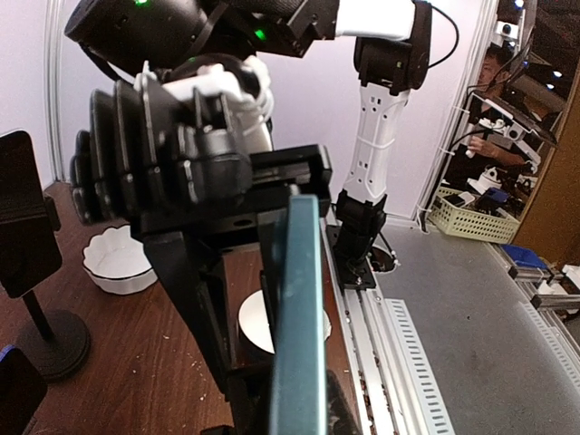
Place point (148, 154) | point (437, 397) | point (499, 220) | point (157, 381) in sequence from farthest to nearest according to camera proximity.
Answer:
point (499, 220) → point (437, 397) → point (157, 381) → point (148, 154)

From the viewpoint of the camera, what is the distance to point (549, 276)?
2.169ft

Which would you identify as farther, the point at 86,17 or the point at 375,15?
the point at 375,15

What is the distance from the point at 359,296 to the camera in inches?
20.27

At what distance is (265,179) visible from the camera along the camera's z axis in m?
0.127

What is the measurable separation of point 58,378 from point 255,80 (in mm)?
392

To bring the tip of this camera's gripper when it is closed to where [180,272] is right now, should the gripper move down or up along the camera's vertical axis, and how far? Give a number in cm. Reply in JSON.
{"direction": "up", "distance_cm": 3.5}

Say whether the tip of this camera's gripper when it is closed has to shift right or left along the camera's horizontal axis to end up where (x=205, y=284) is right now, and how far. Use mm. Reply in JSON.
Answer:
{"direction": "left", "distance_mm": 41}

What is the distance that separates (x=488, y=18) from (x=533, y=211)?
2657 mm

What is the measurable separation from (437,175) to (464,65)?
0.294 m

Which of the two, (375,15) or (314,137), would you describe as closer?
(375,15)

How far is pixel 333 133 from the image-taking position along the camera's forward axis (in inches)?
27.27

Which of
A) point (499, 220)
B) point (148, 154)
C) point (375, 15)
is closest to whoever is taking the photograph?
point (148, 154)

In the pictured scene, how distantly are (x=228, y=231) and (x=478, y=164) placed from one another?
1415mm

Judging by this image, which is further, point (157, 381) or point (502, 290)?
point (502, 290)

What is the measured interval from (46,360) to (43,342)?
27 millimetres

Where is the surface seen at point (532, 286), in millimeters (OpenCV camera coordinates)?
(613, 158, 630)

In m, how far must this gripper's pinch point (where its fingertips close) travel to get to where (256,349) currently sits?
0.267

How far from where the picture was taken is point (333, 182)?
75.5 cm

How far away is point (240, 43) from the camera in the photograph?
16.5 centimetres

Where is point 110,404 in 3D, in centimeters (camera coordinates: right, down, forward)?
(-21.2, 20.0, 25.8)

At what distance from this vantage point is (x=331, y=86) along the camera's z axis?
0.635 m

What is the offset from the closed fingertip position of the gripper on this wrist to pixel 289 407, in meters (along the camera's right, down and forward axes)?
(-0.002, -0.025, -0.052)

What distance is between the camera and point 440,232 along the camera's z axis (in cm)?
78.6

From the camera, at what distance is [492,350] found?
1.419 feet

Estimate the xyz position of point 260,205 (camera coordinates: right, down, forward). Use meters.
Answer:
(-0.015, -0.008, 0.122)

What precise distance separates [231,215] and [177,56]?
8.4 cm
